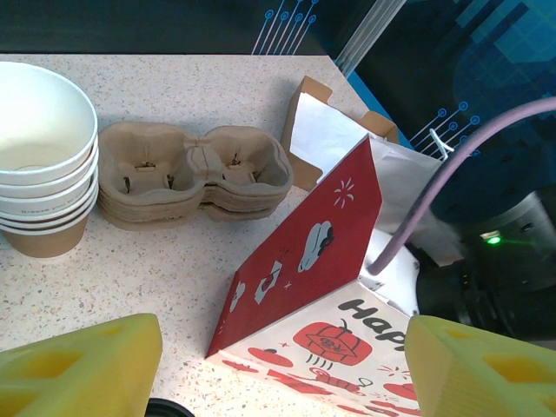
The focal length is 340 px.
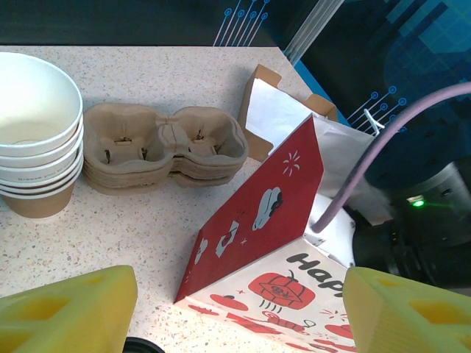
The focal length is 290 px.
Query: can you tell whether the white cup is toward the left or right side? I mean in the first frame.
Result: left
